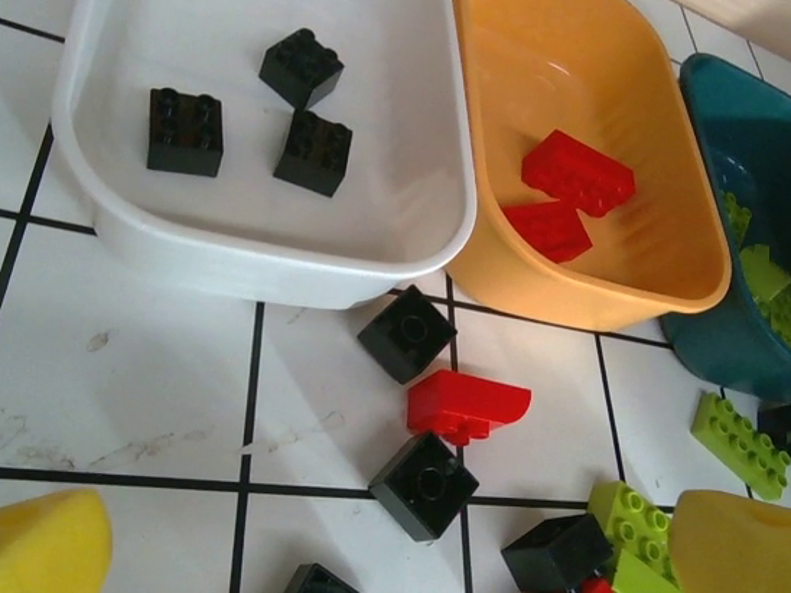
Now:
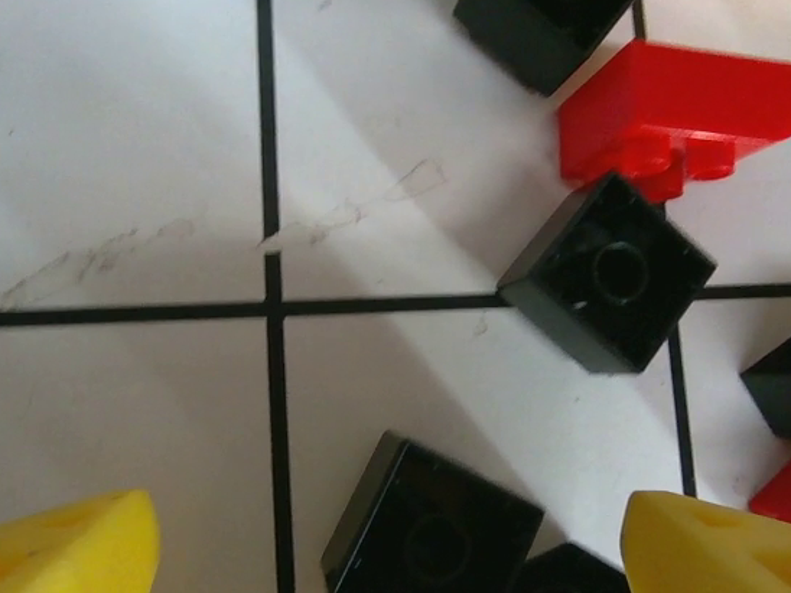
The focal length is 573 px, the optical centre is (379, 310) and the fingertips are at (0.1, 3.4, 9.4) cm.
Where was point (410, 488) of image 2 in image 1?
[315, 592]
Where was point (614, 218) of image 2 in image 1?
[429, 454]
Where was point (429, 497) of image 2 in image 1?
out of view
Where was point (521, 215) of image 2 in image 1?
[384, 447]
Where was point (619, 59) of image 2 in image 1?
[435, 376]
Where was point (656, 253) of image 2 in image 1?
[450, 475]
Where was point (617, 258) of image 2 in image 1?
[429, 476]
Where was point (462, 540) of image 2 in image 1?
out of view
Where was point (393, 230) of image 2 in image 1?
[314, 448]
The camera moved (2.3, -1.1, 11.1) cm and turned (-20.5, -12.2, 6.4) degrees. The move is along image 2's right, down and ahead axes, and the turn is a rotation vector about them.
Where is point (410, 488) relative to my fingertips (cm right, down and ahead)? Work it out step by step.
In image 1: (315, 592)
Lens distortion: small
Corrected for the turn = (315, 592) rotated by (20.5, 12.2, -6.4) degrees = (457, 366)
Disparity in y = 366 - 488 = -122 px
Pixels from centre = 366 - 310 = 56 px
Depth = (focal length · move down - pixels from centre · move ahead) / disparity = (573 · (-1.1) - 56 · 11.1) / (-122) = (-630.3 - 621.6) / (-122) = -1251.9 / (-122) = 10.3 cm
Right of the camera = (x - centre x) · depth / focal length = (410 - 379) · 10.3 / 573 = 0.6 cm
Down from the camera = (y - centre y) · depth / focal length = (488 - 310) · 10.3 / 573 = 3.2 cm
Offset = (right, down, depth) - fingertips = (0.6, 3.2, 10.3) - (0.1, 3.4, 9.4) = (0.5, -0.2, 0.9) cm
If I closed now, would that point be between the fingertips? maybe
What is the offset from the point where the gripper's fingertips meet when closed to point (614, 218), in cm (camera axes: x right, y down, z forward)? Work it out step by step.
In image 1: (429, 454)
Lens distortion: small
Corrected for the turn = (429, 454) rotated by (20.5, 12.2, -6.4) degrees = (559, 233)
Disparity in x = 559 - 614 = -55 px
Pixels from centre = 559 - 379 = 180 px
Depth = (focal length · move right - pixels from centre · move ahead) / disparity = (573 · 2.3 - 180 · 11.1) / (-55) = (1317.9 - 1998) / (-55) = -680.1 / (-55) = 12.4 cm
Right of the camera = (x - centre x) · depth / focal length = (614 - 379) · 12.4 / 573 = 5.1 cm
Down from the camera = (y - centre y) · depth / focal length = (218 - 310) · 12.4 / 573 = -2.0 cm
Offset = (right, down, depth) - fingertips = (5.1, -2.0, 12.4) - (0.1, 3.4, 9.4) = (5.0, -5.4, 3.0) cm
If I closed now, would that point be between the fingertips? no
